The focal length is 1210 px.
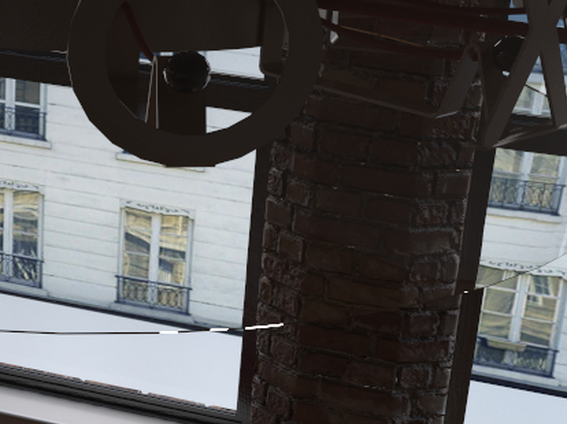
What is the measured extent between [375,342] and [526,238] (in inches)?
104

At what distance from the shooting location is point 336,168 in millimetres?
512

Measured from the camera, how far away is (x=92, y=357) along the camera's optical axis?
3638 mm

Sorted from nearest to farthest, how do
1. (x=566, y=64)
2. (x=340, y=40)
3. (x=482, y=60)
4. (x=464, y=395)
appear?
(x=340, y=40) < (x=482, y=60) < (x=566, y=64) < (x=464, y=395)

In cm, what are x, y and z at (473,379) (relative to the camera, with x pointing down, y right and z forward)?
(46, 52, 339)

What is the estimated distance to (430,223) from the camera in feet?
1.82

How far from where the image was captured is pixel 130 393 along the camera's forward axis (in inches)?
143

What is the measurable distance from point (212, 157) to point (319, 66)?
57 millimetres

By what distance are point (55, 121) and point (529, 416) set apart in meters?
3.07

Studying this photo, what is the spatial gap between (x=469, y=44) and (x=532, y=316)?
2.85m

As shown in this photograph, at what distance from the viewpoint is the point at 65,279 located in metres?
0.50

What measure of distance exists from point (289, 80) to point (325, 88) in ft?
0.05

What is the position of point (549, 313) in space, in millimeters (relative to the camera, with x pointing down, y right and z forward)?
(269, 702, 3276)

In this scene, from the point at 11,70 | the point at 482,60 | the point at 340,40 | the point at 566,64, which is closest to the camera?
the point at 11,70

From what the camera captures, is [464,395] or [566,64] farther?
[464,395]

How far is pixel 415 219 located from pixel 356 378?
2.76 m

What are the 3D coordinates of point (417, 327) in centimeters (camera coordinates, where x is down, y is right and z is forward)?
(30, 35, 321)

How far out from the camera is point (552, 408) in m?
3.36

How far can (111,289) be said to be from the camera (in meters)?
0.51

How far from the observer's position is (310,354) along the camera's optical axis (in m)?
3.28

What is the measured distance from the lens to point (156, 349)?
3579 millimetres

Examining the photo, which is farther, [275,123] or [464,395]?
[464,395]

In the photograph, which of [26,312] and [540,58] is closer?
[26,312]
